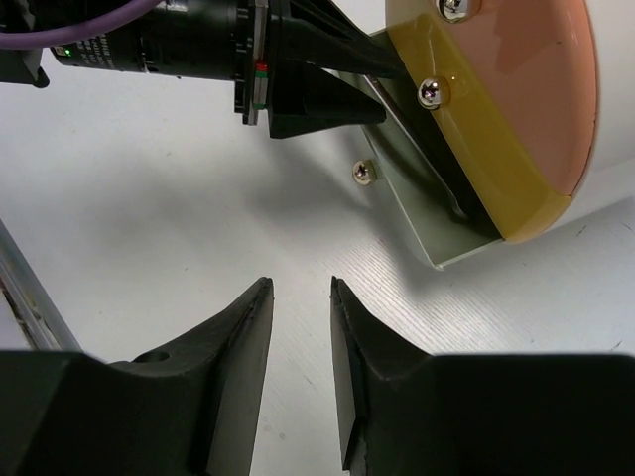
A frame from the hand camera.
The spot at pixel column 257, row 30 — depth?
~20.7 cm
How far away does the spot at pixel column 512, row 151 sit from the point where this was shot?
~21.7 cm
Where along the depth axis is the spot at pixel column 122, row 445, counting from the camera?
~4.2 cm
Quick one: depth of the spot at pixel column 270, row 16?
~20.0 cm
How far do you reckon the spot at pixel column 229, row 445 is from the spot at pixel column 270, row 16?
~20.0 cm
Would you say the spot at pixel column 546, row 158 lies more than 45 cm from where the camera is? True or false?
false
